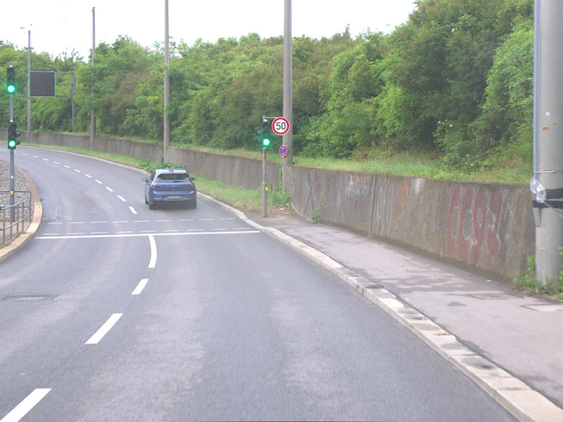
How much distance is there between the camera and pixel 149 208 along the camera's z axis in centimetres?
4348

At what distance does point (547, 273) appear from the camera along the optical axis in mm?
15719

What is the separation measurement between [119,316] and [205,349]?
342 centimetres

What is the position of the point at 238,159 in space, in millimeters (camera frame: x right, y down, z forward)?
(-1918, -2284, 54125)

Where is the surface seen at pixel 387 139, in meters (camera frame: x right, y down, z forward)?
(3.32, -2.23, 37.76)

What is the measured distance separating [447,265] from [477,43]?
6.61 metres

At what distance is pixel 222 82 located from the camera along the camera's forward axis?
205 ft

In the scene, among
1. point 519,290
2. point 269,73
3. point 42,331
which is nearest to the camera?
point 42,331

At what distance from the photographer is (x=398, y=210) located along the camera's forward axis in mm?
27250

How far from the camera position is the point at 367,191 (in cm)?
3116

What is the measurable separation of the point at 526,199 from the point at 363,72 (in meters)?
21.3

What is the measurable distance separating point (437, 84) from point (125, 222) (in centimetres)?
1374

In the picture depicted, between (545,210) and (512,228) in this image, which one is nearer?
(545,210)

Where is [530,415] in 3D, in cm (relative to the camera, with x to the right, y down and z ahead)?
(159, 130, 768)

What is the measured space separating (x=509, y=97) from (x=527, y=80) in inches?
41.3

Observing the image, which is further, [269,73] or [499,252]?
[269,73]

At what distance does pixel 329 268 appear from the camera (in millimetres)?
21656

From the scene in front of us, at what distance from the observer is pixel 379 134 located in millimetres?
38350

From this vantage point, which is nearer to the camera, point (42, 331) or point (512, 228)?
point (42, 331)

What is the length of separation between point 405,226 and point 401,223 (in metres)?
0.47

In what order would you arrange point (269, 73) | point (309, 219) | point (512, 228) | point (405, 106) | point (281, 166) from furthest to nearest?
point (269, 73)
point (281, 166)
point (309, 219)
point (405, 106)
point (512, 228)

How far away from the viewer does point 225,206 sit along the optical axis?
43.2 meters

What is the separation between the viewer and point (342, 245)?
26.2 m
